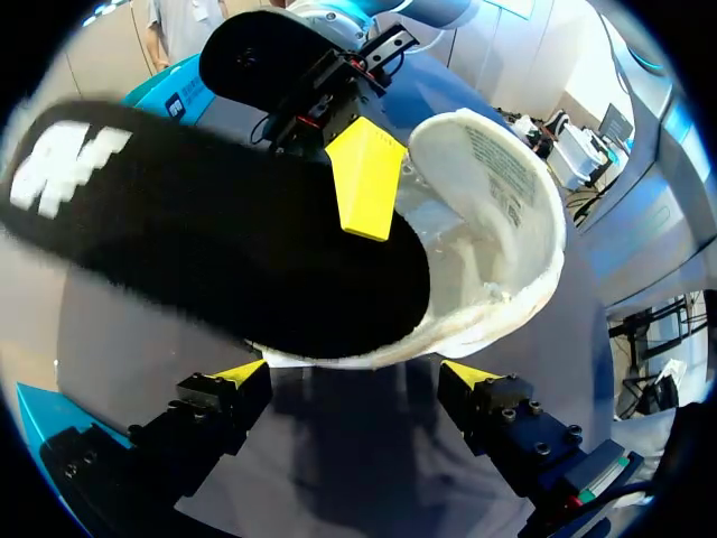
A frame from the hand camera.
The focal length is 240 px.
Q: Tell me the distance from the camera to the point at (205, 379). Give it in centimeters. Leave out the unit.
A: 7.1
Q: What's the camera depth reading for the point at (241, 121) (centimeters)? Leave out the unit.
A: 31.7
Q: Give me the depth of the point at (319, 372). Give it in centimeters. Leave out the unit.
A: 17.7
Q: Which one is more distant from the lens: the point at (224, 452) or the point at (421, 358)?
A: point at (421, 358)
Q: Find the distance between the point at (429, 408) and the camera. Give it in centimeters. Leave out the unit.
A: 16.6
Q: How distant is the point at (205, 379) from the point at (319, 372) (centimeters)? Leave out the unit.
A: 11.7
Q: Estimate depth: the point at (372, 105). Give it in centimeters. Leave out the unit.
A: 8.3
